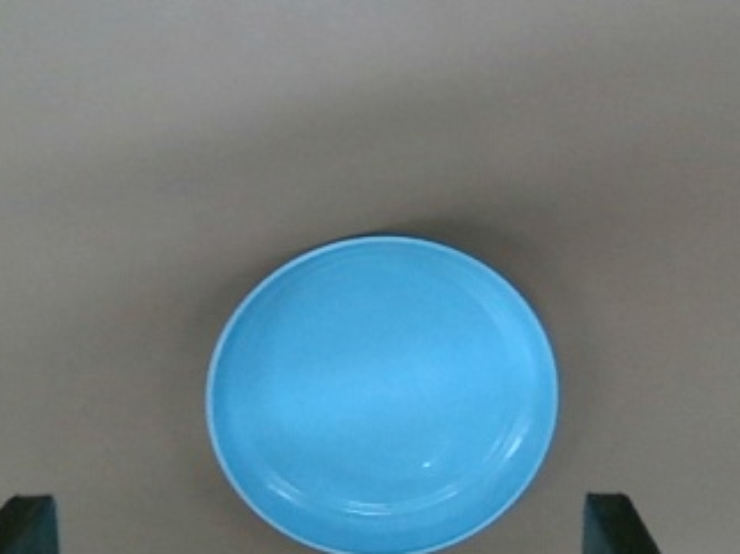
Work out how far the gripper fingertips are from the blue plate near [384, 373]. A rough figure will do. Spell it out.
fourteen inches
